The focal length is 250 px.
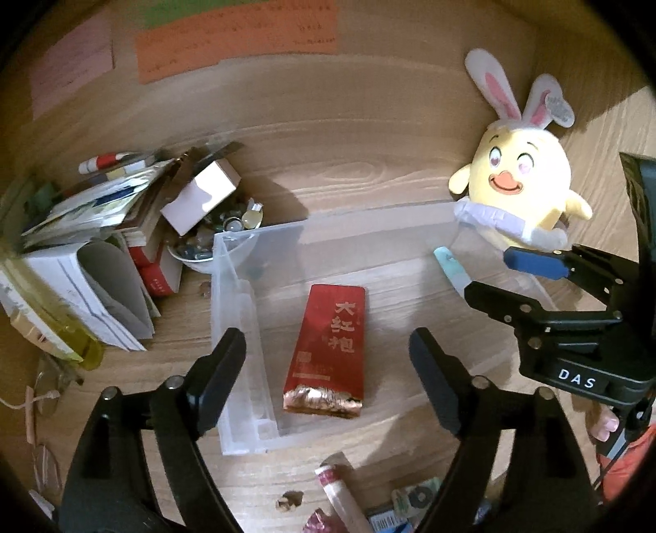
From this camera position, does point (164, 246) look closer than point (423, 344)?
No

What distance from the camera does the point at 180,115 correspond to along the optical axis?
19.5cm

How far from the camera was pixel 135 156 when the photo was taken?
0.19 meters

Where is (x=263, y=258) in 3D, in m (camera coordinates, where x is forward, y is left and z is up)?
(0.221, 0.058, 0.006)

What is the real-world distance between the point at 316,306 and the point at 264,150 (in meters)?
0.18

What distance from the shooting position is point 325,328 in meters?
0.21

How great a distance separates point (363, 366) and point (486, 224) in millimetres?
215

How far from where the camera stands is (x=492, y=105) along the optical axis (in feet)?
0.79

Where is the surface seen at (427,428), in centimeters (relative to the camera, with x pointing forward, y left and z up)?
(15.9, -7.9, -13.0)

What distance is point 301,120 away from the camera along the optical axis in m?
0.24

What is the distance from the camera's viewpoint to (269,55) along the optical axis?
0.18m

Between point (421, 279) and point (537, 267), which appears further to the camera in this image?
point (421, 279)

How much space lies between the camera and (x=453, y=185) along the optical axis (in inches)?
13.09

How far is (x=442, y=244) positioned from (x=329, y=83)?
228 millimetres

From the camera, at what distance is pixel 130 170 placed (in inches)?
6.75

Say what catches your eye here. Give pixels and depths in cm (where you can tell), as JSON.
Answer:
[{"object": "clear plastic bin", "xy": [234, 295]}, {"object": "yellow bunny-eared chick plush", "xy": [521, 193], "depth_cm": 21.9}, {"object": "mint-green tube", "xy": [451, 269], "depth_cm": 25.6}, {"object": "red tea packet", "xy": [330, 345], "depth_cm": 19.5}, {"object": "small box", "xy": [201, 193], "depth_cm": 19.7}]

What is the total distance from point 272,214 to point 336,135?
0.13 m

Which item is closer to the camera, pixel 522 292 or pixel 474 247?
pixel 522 292
